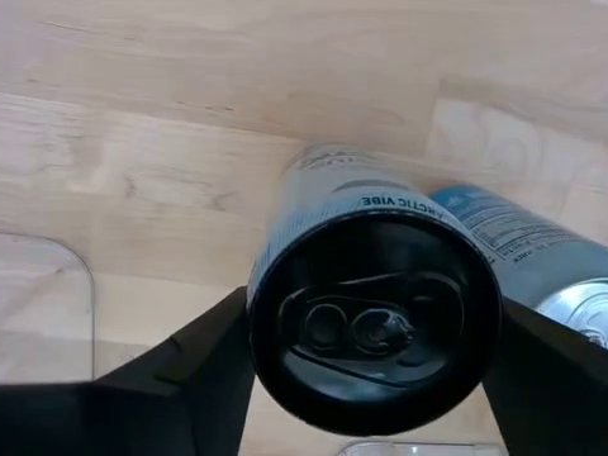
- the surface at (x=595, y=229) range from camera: 244 mm.
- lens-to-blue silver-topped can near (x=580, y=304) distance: 126 mm.
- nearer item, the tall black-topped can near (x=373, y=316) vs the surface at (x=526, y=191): The tall black-topped can near (x=373, y=316).
